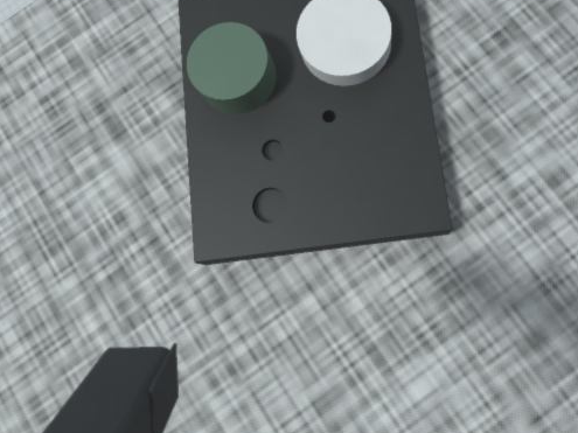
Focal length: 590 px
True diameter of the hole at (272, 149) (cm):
1.1 centimetres
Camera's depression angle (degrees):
77°
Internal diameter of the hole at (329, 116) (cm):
0.7 centimetres
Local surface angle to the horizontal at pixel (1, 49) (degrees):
0°
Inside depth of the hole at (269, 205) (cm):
0.5 centimetres
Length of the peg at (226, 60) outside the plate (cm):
2.3 centimetres
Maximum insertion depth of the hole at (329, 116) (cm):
1.3 centimetres
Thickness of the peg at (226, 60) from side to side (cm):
4.0 centimetres
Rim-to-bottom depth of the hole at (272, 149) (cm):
0.5 centimetres
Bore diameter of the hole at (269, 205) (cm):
1.8 centimetres
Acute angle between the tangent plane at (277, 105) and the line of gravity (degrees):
90°
